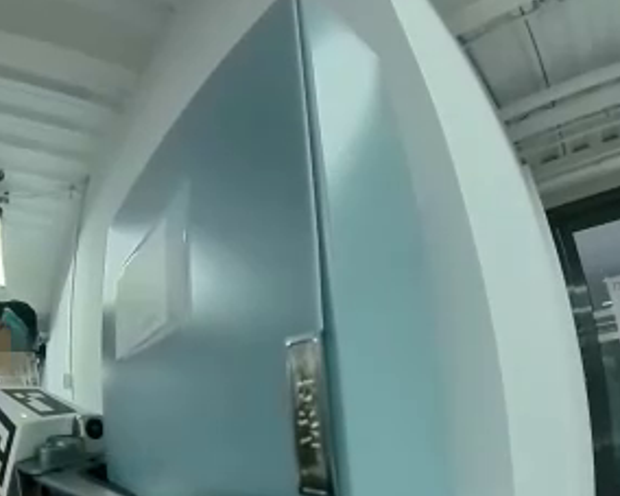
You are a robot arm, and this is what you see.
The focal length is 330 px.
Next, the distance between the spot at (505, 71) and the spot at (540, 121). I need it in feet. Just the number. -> 1.4
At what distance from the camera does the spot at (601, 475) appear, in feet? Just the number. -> 5.1
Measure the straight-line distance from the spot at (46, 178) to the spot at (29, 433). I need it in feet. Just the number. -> 8.2
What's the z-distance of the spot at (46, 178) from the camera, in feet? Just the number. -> 6.6
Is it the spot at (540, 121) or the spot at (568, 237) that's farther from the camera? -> spot at (568, 237)
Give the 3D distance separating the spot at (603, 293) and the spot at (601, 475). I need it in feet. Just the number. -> 4.7
